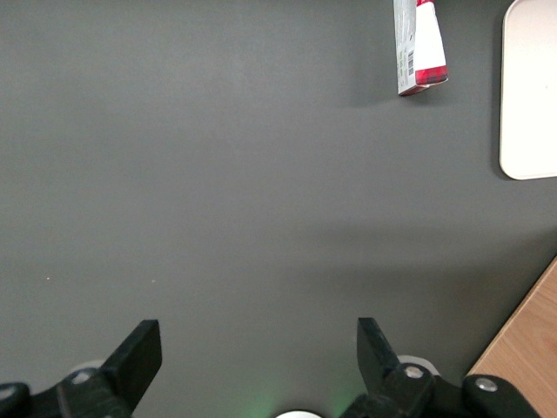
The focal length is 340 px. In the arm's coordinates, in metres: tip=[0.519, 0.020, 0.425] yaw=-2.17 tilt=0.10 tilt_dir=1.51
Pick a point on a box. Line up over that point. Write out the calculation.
Box: pixel (420, 52)
Spot straight below the gripper: (293, 190)
Error right in the image ≈ 0.163 m
Error up in the image ≈ 0.192 m
Image right, in the arm's axes = (cos(yaw), sin(yaw)) = (cos(-2.17), sin(-2.17)) = (-0.564, -0.826)
Image up, in the arm's axes = (-sin(yaw), cos(yaw)) = (0.826, -0.564)
Move = error right × image right + error up × image up = 0.163 × (-0.564, -0.826) + 0.192 × (0.826, -0.564) = (0.067, -0.243) m
Goal = tip + move = (0.519, 0.020) + (0.067, -0.243) = (0.586, -0.223) m
Length of the move = √(0.067² + (-0.243)²) = 0.252 m
Lined up before moving (within 0.02 m)? 0.252 ≥ 0.02, so no
